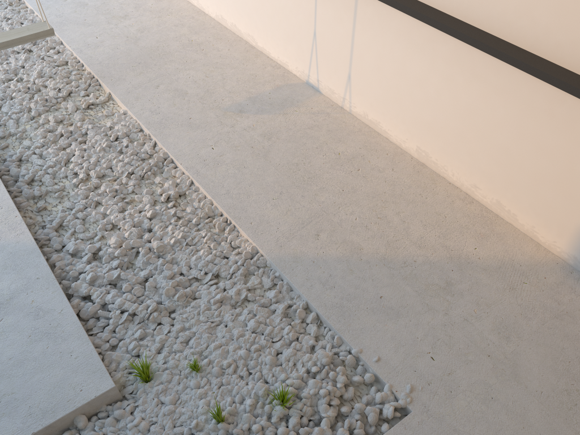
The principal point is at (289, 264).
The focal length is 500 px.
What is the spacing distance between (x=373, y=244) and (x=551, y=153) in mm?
836

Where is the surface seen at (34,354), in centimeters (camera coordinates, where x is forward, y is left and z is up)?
(192, 98, -35)

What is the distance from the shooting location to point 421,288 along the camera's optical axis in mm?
2193

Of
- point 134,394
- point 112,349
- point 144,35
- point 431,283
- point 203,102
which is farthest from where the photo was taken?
point 144,35

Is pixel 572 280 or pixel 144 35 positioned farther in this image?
pixel 144 35

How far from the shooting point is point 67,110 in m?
3.20

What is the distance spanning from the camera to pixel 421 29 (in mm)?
2345

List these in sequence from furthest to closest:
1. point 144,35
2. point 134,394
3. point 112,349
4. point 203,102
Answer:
point 144,35
point 203,102
point 112,349
point 134,394

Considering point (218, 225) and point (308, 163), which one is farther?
point (308, 163)

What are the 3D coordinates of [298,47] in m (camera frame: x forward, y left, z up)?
(3.19, -0.06, 1.39)

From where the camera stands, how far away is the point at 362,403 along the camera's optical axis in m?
1.89

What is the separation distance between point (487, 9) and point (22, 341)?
227cm

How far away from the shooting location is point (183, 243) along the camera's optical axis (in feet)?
7.90

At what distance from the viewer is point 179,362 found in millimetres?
1984

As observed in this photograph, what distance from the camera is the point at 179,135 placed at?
9.62 feet

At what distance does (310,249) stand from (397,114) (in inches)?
38.6

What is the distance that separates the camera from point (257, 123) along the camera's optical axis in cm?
300

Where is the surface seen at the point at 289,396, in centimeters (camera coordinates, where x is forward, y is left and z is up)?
(186, 0, -49)

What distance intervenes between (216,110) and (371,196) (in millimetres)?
1189

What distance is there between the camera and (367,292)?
2178mm

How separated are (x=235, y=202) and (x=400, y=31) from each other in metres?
1.17

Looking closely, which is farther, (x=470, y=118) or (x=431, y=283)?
(x=470, y=118)

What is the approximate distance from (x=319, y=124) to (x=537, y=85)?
128 cm
